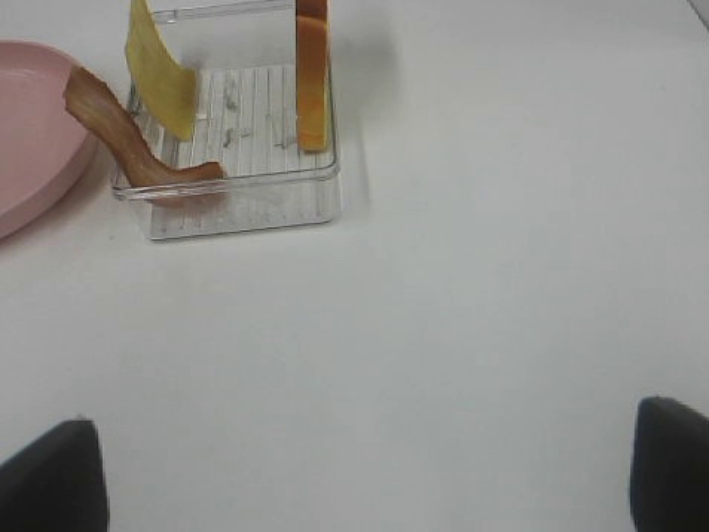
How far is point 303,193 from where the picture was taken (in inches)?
17.66

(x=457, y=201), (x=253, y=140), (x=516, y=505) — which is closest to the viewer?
(x=516, y=505)

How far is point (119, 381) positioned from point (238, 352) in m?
0.065

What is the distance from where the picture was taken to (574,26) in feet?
1.884

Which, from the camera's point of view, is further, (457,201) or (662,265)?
(457,201)

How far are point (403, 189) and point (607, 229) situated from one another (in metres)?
0.127

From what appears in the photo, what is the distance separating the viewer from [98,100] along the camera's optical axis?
43.4cm

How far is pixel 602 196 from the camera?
45.9cm

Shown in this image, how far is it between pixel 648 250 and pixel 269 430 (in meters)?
0.238

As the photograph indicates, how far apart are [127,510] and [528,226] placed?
271 mm

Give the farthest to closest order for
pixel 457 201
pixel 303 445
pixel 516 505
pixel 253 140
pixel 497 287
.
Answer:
pixel 253 140
pixel 457 201
pixel 497 287
pixel 303 445
pixel 516 505

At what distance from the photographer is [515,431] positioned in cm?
36.4

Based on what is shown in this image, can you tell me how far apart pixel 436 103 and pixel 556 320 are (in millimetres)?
199

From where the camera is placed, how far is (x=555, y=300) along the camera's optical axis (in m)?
0.412

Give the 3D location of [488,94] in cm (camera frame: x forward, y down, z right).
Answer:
(53.1, -12.2, 9.5)

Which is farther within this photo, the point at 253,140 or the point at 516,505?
the point at 253,140

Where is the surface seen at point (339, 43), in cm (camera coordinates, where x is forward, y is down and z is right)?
(58.4, -17.4, -1.2)

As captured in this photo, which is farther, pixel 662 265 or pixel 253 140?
pixel 253 140

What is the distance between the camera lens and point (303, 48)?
44.3 centimetres

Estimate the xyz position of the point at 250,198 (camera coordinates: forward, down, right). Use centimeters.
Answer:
(45.0, -4.1, -6.3)

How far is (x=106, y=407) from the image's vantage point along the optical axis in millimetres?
392

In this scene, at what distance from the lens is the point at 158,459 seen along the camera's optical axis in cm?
37.0

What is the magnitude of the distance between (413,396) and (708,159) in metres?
0.252
